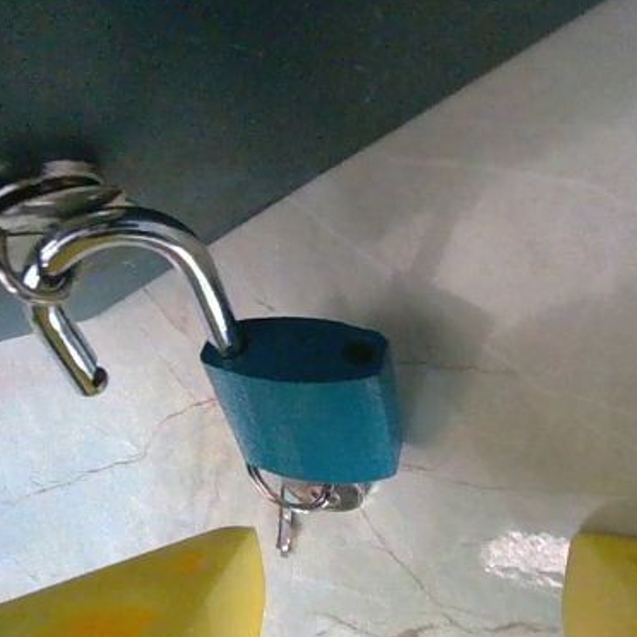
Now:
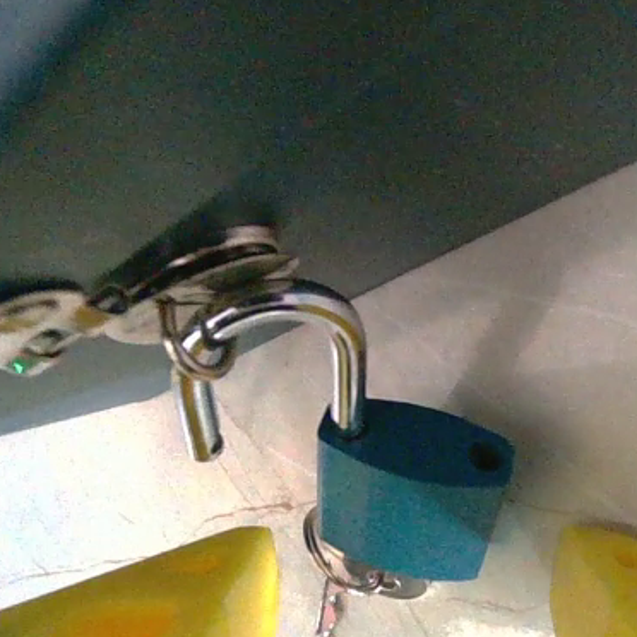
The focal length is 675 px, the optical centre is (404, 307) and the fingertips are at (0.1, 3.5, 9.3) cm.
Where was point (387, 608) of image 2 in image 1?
[337, 519]
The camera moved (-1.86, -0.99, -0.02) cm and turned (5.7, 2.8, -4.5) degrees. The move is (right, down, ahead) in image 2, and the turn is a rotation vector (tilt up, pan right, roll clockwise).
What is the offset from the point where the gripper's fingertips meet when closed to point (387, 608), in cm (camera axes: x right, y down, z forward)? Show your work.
Same point in image 1: (337, 519)
Lens distortion: small
Corrected for the turn = (337, 519) rotated by (-5.7, -2.8, 4.5) degrees = (280, 590)
Shift in x = 280 - 387 = -107 px
Pixels from centre = 280 - 404 = -124 px
Depth = (focal length * move right - pixels from centre * move ahead) / shift = (675 * (-1.86) - (-124) * (-0.02)) / (-107) = (-1255.5 - 2.48) / (-107) = -1257.98 / (-107) = 11.8 cm
Right of the camera = (x - centre x) * depth / focal length = (387 - 404) * 11.8 / 675 = -0.3 cm
Down from the camera = (y - centre y) * depth / focal length = (608 - 307) * 11.8 / 675 = 5.3 cm
Offset = (right, down, depth) - fingertips = (-0.3, 5.3, 11.8) - (0.1, 3.5, 9.3) = (-0.4, 1.8, 2.5) cm
Would the fingertips close on that exact spot? no
